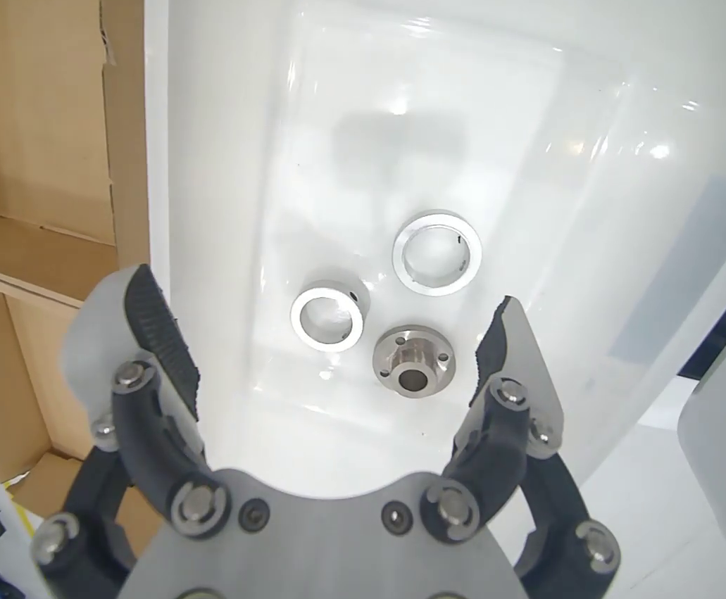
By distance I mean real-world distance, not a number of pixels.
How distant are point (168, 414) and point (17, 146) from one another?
0.941 feet

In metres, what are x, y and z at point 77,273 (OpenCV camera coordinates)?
(-0.186, -0.016, 0.196)

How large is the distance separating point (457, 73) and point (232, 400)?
0.946 ft

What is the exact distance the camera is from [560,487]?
3.10 inches

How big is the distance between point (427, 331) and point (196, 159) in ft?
0.612

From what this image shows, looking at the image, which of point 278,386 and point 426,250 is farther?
point 278,386

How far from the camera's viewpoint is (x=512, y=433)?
80 millimetres

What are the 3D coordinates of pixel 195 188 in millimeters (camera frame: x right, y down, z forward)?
(-111, -73, 208)

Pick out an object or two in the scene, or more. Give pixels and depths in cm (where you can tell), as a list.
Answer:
- flanged hub [410,362]: 21.7 cm
- smaller ring [328,317]
- clear plastic tray [522,115]
- large metal ring [436,252]

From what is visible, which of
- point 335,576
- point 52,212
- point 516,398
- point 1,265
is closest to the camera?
point 335,576

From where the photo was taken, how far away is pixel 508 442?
0.078m

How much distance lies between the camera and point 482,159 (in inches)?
7.23

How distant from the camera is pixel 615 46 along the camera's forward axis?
155mm

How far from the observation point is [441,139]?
18.1 centimetres

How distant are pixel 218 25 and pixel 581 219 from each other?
0.228m

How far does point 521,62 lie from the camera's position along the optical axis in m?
0.162

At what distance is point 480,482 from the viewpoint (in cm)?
7.0

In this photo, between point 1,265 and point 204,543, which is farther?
point 1,265
